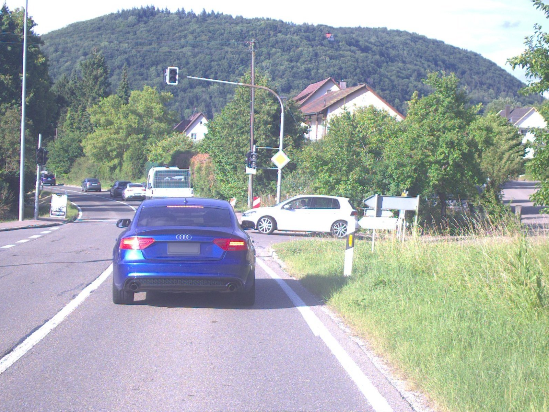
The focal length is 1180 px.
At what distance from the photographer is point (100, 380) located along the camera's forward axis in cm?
932

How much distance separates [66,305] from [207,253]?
6.50ft

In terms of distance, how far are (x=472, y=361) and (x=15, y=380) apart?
365 centimetres

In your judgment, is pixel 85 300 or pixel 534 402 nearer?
pixel 534 402

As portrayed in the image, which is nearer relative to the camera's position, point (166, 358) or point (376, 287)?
point (166, 358)

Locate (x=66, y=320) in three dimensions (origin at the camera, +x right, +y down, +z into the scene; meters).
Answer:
(-2.34, 1.28, 13.21)

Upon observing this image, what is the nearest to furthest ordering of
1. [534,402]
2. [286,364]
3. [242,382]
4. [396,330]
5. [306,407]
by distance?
[534,402]
[306,407]
[242,382]
[286,364]
[396,330]

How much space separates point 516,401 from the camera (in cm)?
764

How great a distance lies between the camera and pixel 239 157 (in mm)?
74457

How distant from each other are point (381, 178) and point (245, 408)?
37860 mm

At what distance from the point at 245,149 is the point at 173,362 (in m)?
61.4

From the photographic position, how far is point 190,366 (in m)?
9.99

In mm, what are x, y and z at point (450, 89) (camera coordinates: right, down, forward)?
(7053, -4649, 47155)

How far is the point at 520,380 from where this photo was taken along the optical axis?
27.2 feet

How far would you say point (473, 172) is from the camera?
4691 centimetres

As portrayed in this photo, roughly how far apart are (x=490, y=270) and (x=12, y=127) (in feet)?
165

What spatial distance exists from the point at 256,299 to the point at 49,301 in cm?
276

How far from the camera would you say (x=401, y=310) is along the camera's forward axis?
1303 cm

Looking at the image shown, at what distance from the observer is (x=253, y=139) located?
7135 cm

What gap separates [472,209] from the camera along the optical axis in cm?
4886

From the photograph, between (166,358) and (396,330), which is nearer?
(166,358)

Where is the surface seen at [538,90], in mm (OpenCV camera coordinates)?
(3542, -1540, 15773)

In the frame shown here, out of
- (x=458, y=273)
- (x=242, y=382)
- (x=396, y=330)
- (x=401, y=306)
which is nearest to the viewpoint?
(x=242, y=382)
